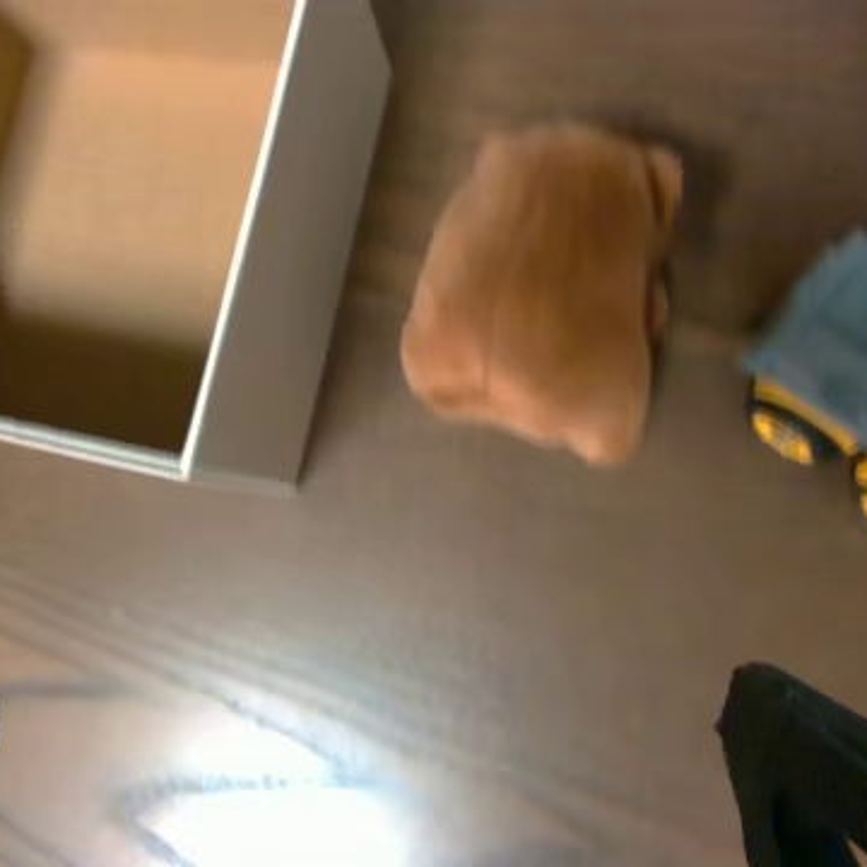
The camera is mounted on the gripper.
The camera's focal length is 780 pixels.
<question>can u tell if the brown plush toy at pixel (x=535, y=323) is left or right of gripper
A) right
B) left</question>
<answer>A)</answer>
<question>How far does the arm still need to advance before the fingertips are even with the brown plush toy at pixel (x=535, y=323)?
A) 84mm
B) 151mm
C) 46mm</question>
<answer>B)</answer>
